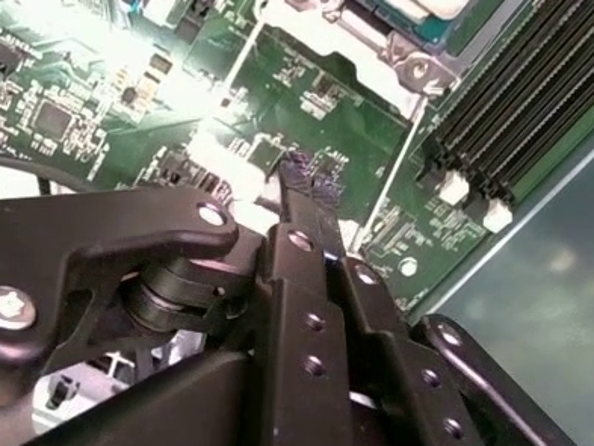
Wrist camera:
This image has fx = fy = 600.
I want to know how far pixel 37,20 is from the camera.
A. 382 mm
B. 193 mm
=> B
If I'm looking through this camera, how far away is pixel 564,21?
A. 280 mm
B. 143 mm
C. 200 mm
=> C
How far is pixel 564,21 from pixel 383,330?
A. 141 mm
B. 248 mm
C. 768 mm
D. 437 mm
=> A
Seen from the camera, which is farther off, pixel 383,330 or pixel 274,369?
A. pixel 383,330
B. pixel 274,369
=> A
Can you tell me which is farther away, pixel 293,386 or pixel 473,3?
A. pixel 293,386
B. pixel 473,3
=> B
Guess how far pixel 9,365 is from the lens.
A. 98 mm
B. 63 mm
=> B
